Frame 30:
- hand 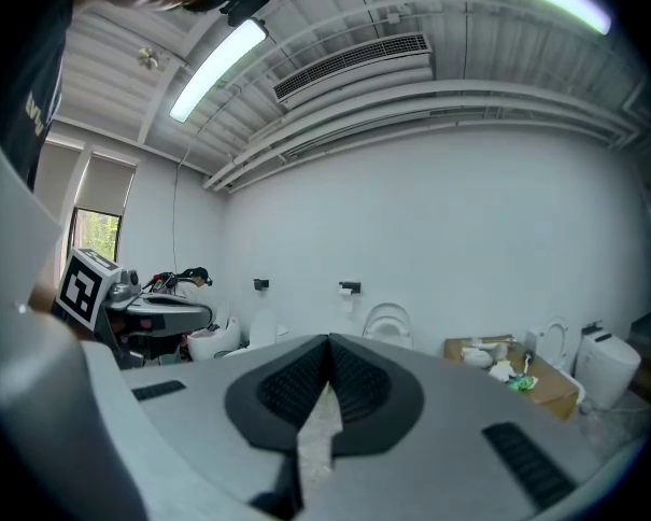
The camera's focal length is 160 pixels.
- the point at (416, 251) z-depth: 115.4 centimetres.
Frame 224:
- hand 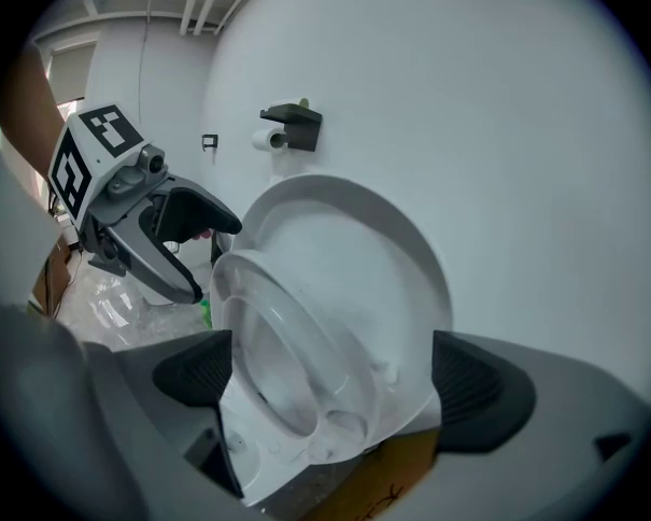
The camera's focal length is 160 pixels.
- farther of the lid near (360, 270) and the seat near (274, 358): The seat.
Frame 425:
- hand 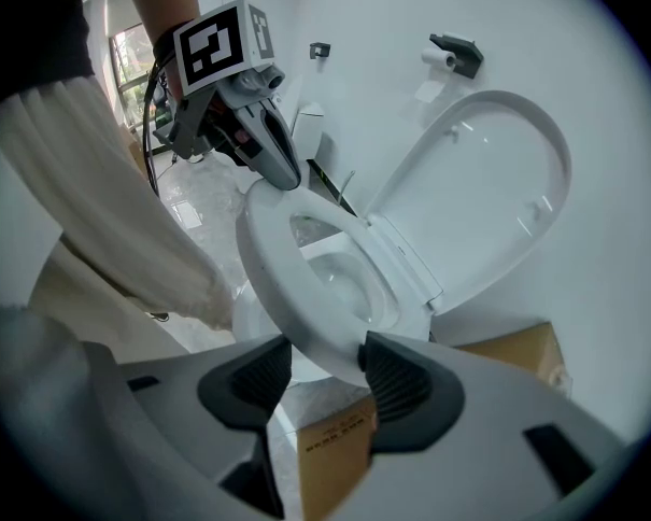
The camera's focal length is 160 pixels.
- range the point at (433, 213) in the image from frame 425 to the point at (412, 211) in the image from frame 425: 6.4 centimetres.
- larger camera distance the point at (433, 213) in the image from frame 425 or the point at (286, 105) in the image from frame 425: The point at (286, 105) in the image from frame 425.
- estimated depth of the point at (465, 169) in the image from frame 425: 27.3 centimetres.
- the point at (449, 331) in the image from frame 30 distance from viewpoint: 99.4 centimetres.
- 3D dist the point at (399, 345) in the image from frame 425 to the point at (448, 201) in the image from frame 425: 42.5 centimetres.
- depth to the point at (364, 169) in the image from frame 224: 29.1 centimetres.
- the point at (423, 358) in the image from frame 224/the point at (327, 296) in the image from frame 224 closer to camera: The point at (423, 358) in the image from frame 224.
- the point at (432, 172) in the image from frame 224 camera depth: 20.9 centimetres.
